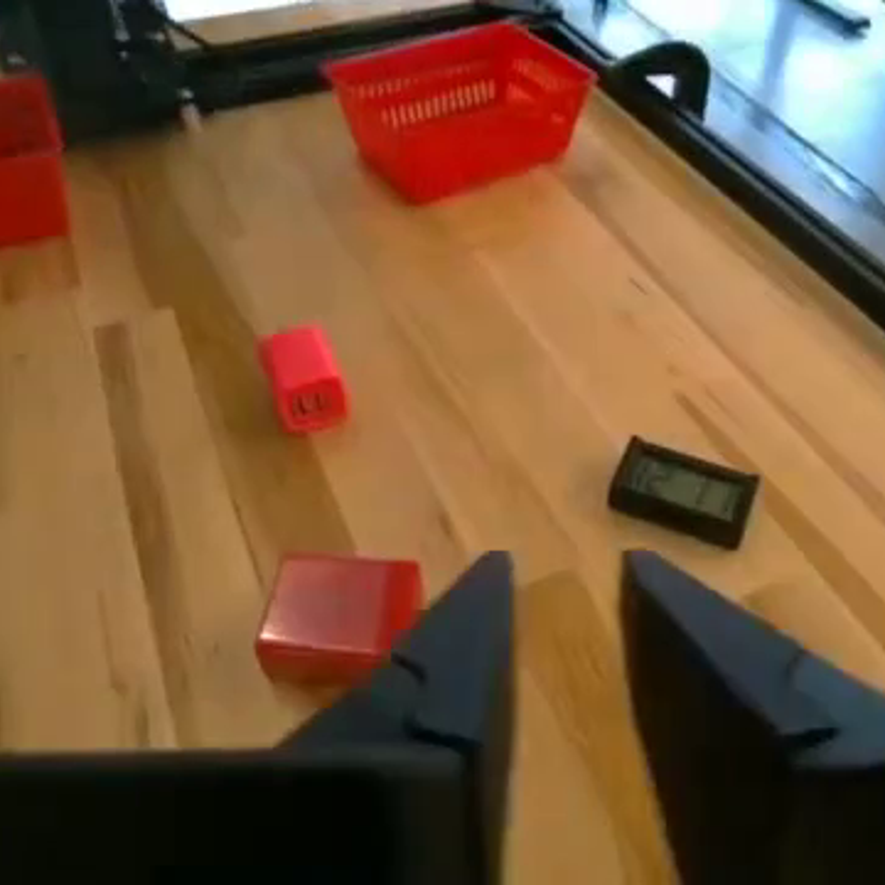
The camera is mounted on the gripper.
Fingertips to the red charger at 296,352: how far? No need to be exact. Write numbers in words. three hundred five millimetres
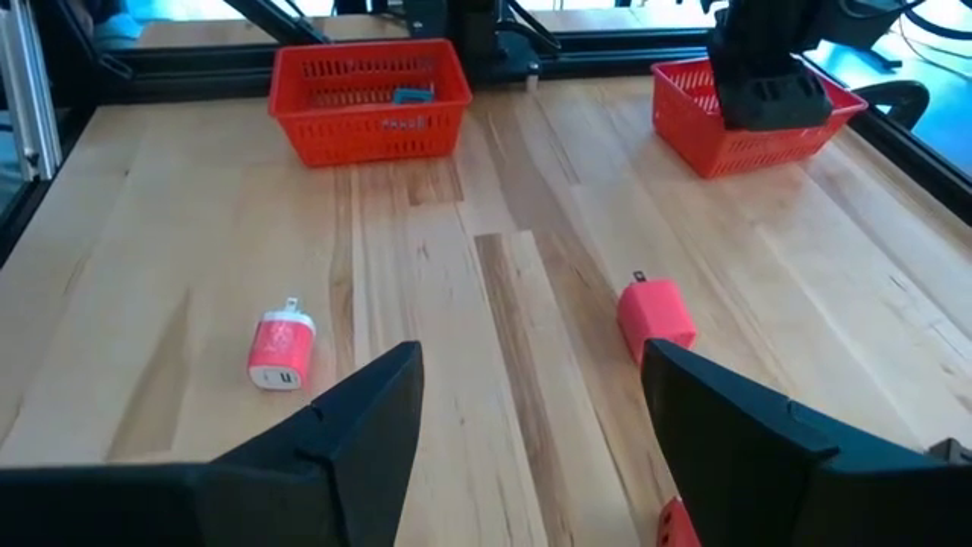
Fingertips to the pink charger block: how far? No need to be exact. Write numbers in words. one hundred ninety-eight millimetres
